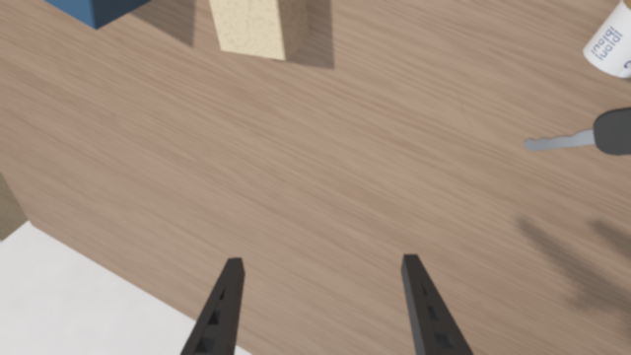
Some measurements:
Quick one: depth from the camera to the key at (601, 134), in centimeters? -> Looks like 19.8 centimeters.
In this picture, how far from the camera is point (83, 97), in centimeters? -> It's 37.8 centimeters away.
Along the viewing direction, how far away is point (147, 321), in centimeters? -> It's about 64.2 centimeters away.
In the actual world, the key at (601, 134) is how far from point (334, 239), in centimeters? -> Around 20.7 centimeters, point to point.
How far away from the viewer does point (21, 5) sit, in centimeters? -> Around 33.1 centimeters.
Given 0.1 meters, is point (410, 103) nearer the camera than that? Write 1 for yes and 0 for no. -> 0
